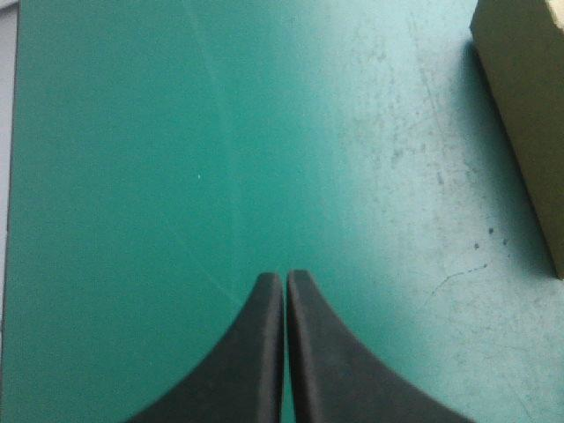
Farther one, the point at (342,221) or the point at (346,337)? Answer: the point at (342,221)
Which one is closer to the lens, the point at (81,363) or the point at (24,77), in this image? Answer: the point at (81,363)
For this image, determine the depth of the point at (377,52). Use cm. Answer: 31.1cm
